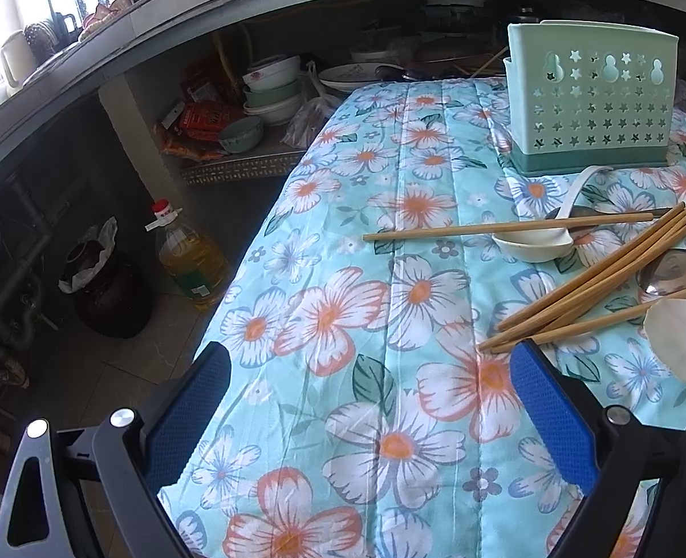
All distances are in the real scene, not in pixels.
Query: How far is the point at x=533, y=198 away from the point at x=91, y=140? Round it. Tell me briefly.
Result: Roughly 54 in.
Query: Which would the camera see as farther away: the point at x=293, y=368 or the point at x=91, y=140? Answer in a sentence.
Result: It would be the point at x=91, y=140.
Query: depth check: the point at x=296, y=84 beyond the point at x=533, y=198? (yes/no)
Result: Yes.
